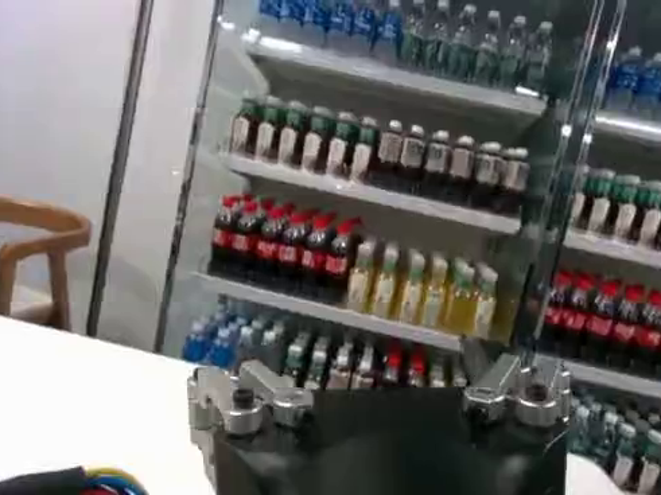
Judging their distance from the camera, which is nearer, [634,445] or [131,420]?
[131,420]

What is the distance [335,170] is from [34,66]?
156.8cm

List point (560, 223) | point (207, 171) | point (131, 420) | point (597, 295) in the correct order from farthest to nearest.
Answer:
point (207, 171), point (597, 295), point (560, 223), point (131, 420)

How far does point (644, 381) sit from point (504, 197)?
63.2 centimetres

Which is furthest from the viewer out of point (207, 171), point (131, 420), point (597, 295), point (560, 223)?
point (207, 171)

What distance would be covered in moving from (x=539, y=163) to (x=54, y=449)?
118.4 cm

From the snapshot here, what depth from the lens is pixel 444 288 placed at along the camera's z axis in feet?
4.11

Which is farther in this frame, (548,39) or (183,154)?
(183,154)

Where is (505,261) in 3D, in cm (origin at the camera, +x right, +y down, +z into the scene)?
(52.3, 4.2, 129.3)

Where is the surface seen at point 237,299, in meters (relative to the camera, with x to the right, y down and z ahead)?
(-0.315, 0.177, 1.550)

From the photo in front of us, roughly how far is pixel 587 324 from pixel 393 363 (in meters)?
0.56

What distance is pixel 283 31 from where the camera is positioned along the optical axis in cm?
132.4

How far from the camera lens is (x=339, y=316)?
125.5cm

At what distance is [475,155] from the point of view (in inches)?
48.75

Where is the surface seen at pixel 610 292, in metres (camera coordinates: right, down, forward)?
(0.799, 0.128, 1.205)

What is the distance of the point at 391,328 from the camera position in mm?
1236

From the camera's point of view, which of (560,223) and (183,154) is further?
(183,154)

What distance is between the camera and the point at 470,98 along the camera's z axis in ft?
4.08

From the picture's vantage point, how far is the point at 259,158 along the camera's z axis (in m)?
1.33

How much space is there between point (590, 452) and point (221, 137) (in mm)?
1416

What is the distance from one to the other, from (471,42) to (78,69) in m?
1.66

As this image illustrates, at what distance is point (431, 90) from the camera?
127.5 cm

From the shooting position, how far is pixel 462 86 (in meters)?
1.24
